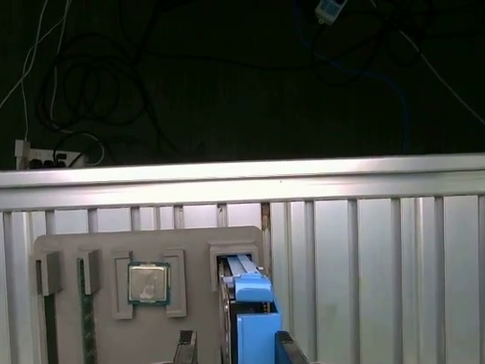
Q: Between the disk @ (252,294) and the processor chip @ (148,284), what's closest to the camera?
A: The disk.
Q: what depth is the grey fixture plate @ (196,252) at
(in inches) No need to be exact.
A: 12 inches.
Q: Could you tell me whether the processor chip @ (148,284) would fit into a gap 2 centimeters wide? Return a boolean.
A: False
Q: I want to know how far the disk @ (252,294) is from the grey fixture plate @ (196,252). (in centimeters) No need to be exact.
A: 14 centimeters.
